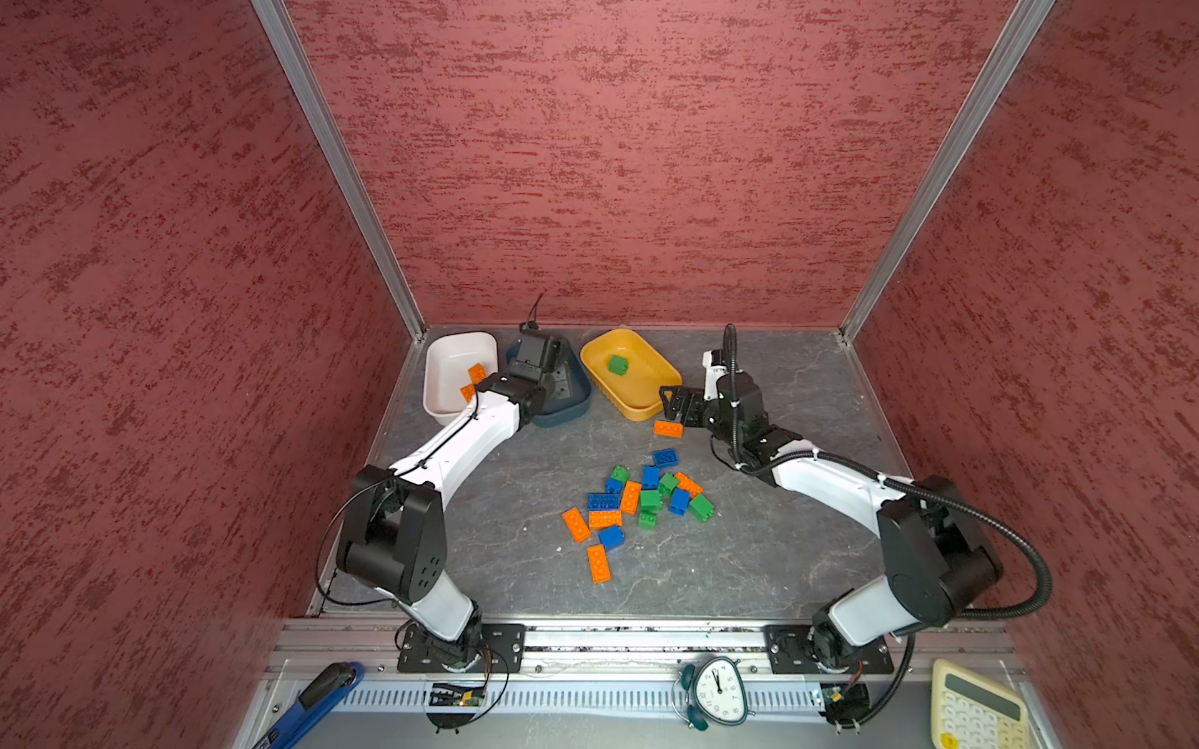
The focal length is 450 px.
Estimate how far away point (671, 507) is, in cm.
89.8
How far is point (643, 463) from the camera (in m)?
0.98
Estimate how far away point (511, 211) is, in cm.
99.5
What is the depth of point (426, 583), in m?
0.48
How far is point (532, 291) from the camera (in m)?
1.18
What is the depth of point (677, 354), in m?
1.19
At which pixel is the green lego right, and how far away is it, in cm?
(700, 505), 89.9 cm
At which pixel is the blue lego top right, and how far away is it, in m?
(662, 458), 0.975 m
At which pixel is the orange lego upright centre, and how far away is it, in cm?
(632, 489), 94.2 cm
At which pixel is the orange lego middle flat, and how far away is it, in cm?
(598, 519), 88.7 cm
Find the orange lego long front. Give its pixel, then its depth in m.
(597, 561), 0.845 m
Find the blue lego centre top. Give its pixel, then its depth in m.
(650, 476), 0.948 m
